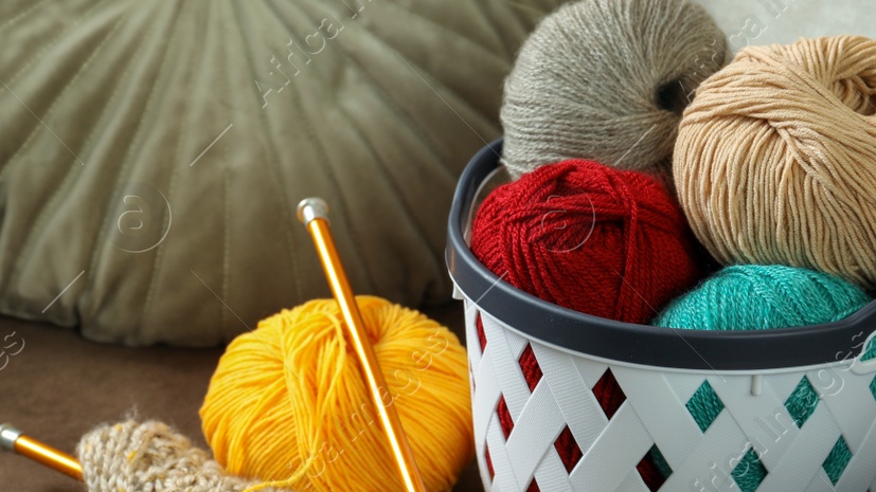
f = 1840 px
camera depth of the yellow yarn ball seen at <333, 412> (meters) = 0.77
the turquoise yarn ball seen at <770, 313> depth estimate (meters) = 0.66
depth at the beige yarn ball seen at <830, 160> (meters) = 0.66
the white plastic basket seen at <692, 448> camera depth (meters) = 0.66
